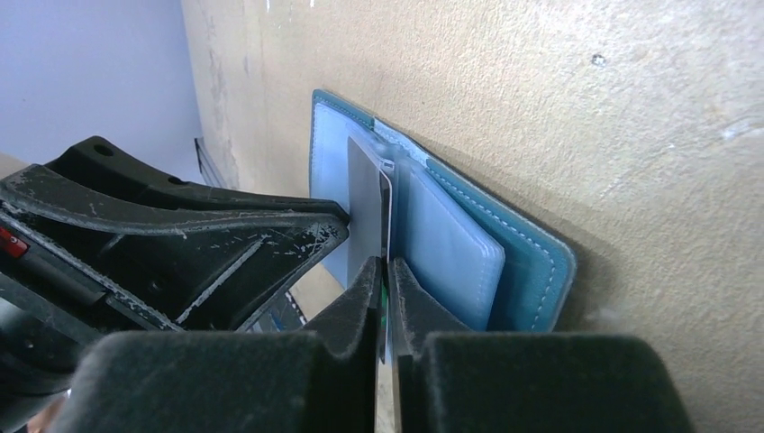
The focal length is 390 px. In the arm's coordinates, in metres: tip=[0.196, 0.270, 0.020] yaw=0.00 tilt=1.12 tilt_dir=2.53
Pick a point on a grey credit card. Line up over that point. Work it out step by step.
Grey credit card: pixel (369, 187)
Spot straight below the gripper: (414, 255)
Error right in the image ≈ -0.015 m
Error up in the image ≈ 0.026 m
Image right, in the arm's axes = (cos(yaw), sin(yaw)) = (cos(0.00), sin(0.00)) = (1.000, 0.000)
Image up, in the arm's axes = (-sin(yaw), cos(yaw)) = (0.000, 1.000)
Move = error right · image right + error up · image up = -0.015 · (1.000, 0.000) + 0.026 · (0.000, 1.000) = (-0.015, 0.026) m
New position = tip + move = (0.196, 0.270) + (-0.015, 0.026) = (0.181, 0.296) m
Distance to move = √((-0.015)² + 0.026²) = 0.030 m
Lined up to begin with (within 0.02 m)? 0.030 ≥ 0.02, so no
